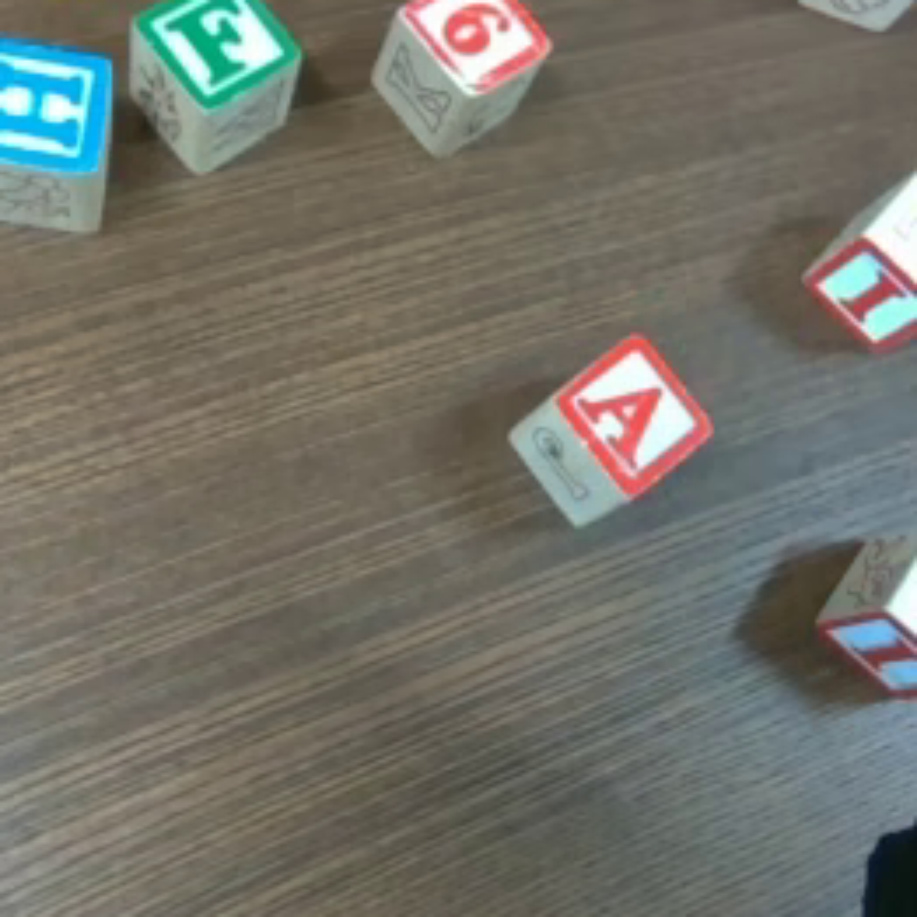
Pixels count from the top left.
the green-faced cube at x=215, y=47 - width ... 1.5 inches
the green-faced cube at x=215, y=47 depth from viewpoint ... 10.4 inches
